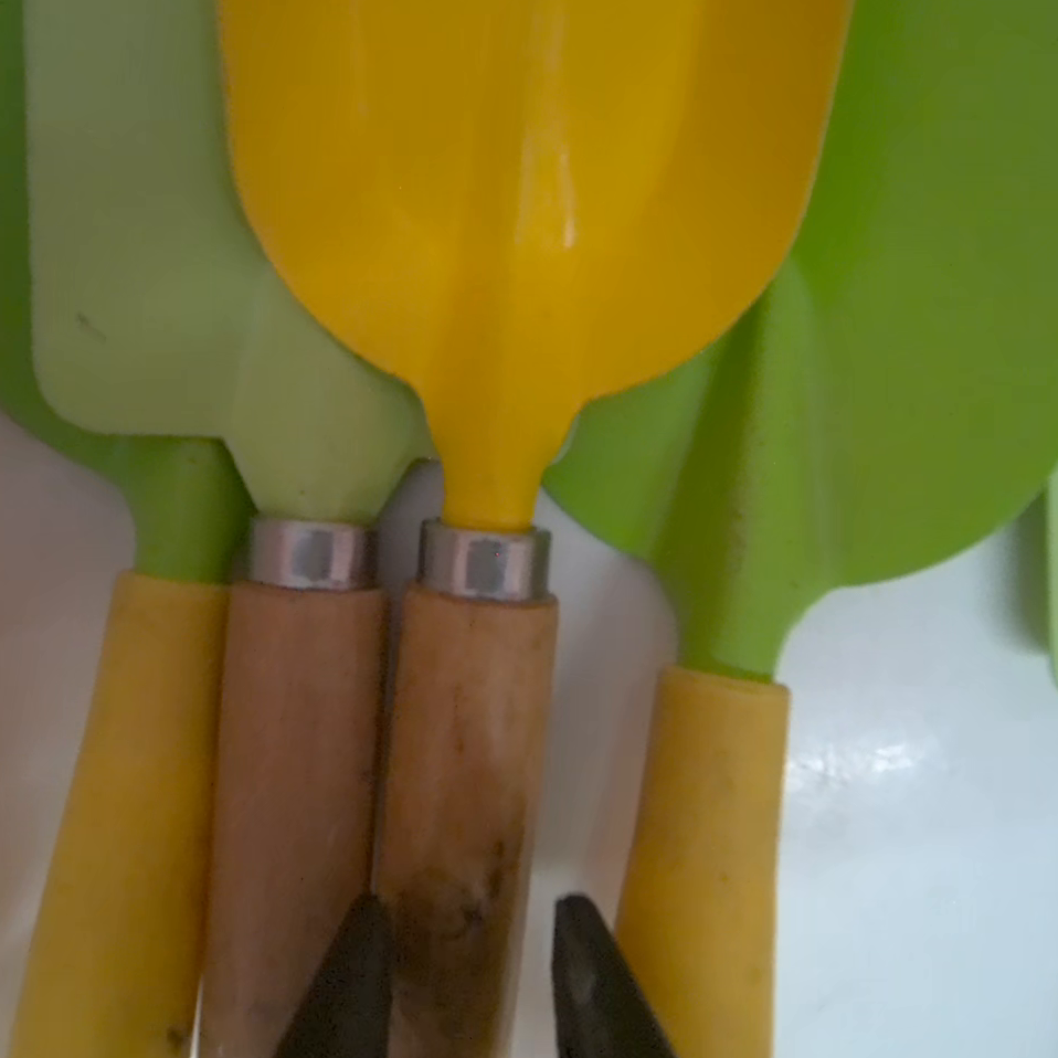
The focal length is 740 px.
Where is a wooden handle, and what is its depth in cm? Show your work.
Position in the image: (472, 700)
Endpoints: (374, 856), (529, 870)
Size in the image = sqrt((529 - 374)^2 + (870 - 856)^2) = 156 px
Actual size ≈ 2.0 cm
Distance = focal length * actual size / size in the image = 740 * 2.0 / 156 = 9.5 cm
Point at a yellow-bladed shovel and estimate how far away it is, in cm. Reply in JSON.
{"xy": [507, 158], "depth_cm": 8.4}
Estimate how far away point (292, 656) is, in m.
0.094
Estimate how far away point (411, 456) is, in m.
0.099
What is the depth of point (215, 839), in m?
0.099
